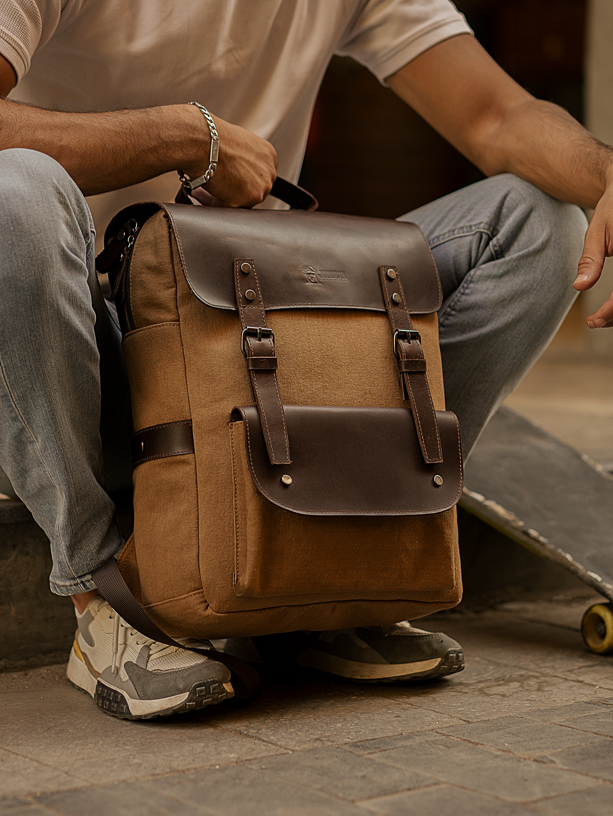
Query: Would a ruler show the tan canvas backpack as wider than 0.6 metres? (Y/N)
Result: N
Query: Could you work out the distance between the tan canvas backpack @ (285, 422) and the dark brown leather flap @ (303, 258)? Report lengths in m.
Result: approx. 0.19 metres
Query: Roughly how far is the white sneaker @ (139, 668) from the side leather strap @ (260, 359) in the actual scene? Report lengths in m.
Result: approx. 0.32 metres
